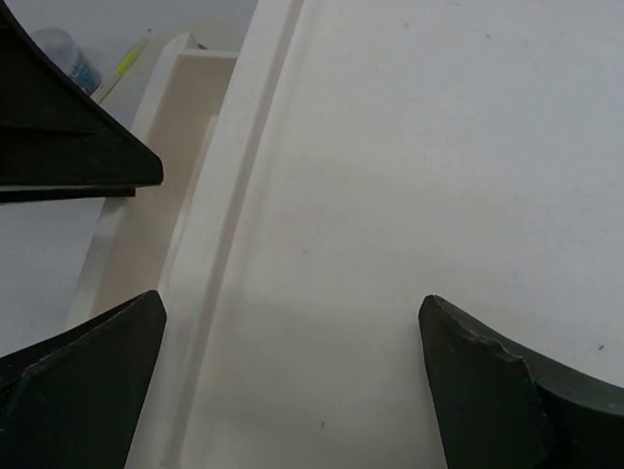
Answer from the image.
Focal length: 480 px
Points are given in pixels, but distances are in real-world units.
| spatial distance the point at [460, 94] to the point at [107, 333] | 14.5 cm |
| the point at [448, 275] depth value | 15.5 cm |
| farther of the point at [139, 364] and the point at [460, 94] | The point at [460, 94] |
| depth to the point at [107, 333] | 11.0 cm |
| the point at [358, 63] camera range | 19.1 cm |
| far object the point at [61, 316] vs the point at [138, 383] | The point at [61, 316] |
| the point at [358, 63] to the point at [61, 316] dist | 36.5 cm |
